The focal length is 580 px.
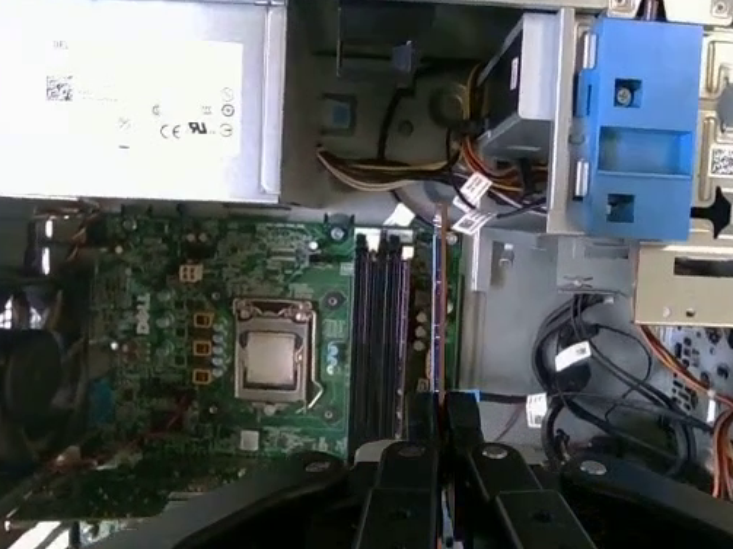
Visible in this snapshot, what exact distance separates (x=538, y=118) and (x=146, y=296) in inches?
10.69

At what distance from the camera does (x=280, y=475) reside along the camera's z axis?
10.8cm

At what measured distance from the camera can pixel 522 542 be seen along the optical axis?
0.083m

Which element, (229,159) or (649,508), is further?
(229,159)

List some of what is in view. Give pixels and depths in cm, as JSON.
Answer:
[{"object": "processor socket", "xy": [270, 358], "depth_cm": 37.4}]

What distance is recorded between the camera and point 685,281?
0.223 meters

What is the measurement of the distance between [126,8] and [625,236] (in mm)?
210

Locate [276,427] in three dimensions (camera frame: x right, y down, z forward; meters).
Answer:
(-0.059, 0.100, 0.384)

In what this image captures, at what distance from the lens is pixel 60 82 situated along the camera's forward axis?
8.81 inches

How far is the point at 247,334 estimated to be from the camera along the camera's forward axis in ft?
1.223

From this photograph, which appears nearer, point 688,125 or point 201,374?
point 688,125

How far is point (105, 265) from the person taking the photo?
375mm

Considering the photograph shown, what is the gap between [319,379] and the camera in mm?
380

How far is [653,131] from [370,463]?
170mm

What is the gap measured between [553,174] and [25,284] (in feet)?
0.777

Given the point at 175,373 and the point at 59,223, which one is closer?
the point at 59,223

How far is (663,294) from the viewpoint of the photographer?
0.224 m

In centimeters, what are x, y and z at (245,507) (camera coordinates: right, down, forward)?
(-2.0, 3.9, 9.8)
